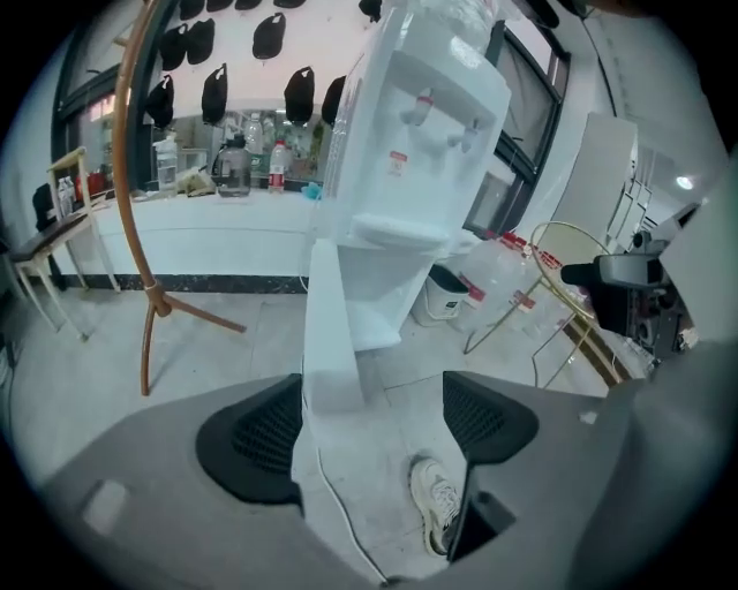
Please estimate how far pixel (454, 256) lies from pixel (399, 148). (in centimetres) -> around 76.6 centimetres
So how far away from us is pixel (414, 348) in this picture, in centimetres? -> around 68.9 centimetres
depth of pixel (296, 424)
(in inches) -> around 3.0 inches
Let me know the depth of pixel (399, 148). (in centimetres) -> around 25.9 centimetres
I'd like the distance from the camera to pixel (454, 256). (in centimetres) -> around 90.4 centimetres
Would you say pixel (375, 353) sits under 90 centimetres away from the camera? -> yes
